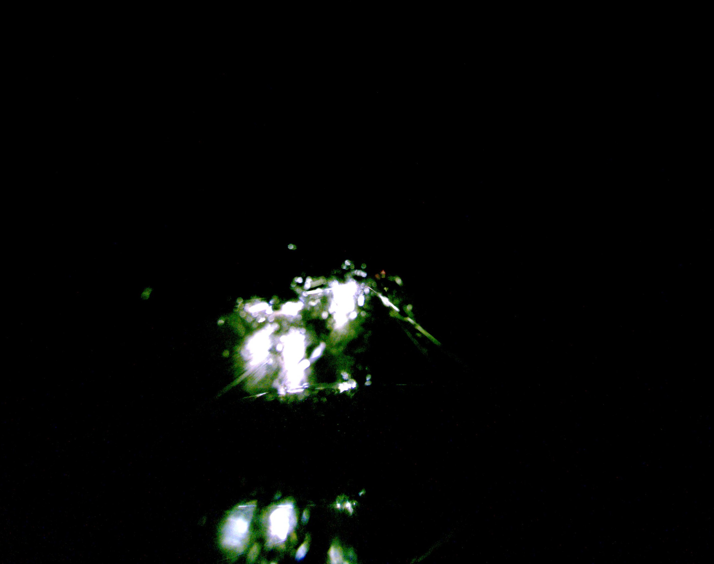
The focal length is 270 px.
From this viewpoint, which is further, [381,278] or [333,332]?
[381,278]

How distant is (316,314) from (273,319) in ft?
7.31

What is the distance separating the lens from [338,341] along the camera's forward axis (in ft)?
22.8

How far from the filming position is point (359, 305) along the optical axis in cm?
1727

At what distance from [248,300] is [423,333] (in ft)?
33.1

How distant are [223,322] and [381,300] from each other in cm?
1258

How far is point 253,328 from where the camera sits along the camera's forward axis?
9.39 m

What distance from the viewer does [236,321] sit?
1131cm

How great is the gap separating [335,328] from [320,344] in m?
2.20

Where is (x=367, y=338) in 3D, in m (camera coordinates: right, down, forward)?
(0.29, 1.49, 7.09)

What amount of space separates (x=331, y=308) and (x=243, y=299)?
15.6ft

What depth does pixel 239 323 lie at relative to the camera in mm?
10747

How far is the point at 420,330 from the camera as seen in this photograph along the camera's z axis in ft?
26.3

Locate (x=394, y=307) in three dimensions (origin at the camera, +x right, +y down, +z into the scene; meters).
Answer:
(2.15, 1.46, 15.38)

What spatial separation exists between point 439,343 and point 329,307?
34.9 feet

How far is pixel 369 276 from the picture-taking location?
44786mm

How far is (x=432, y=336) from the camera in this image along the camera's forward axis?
6.94 meters

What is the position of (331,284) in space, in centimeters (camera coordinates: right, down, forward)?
(-496, 50, 5178)

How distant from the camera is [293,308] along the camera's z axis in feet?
35.9
